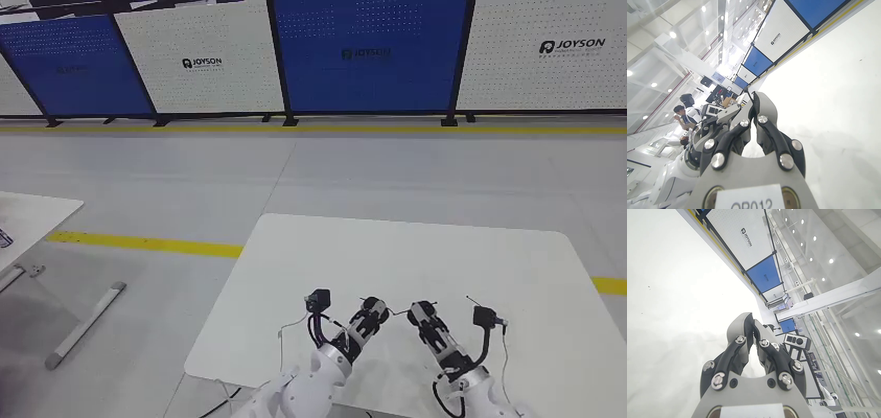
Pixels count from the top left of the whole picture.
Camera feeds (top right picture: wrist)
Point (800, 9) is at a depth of 1.65 m.
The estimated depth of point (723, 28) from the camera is 4.91 m.
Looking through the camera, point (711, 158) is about 0.07 m away.
